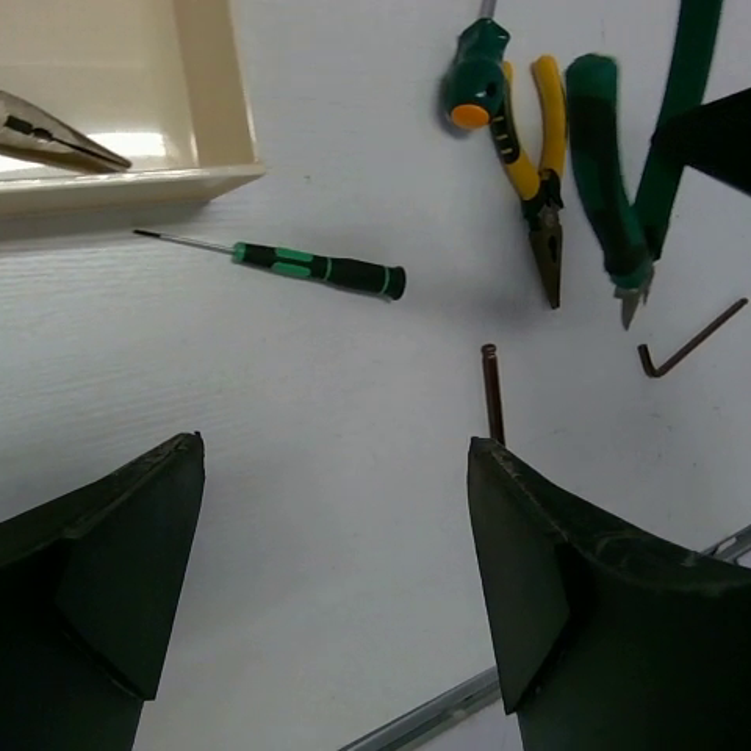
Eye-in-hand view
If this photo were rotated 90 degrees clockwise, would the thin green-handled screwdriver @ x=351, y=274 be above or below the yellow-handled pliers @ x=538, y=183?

above

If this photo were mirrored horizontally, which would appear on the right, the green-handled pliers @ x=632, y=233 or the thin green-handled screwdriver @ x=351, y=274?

the thin green-handled screwdriver

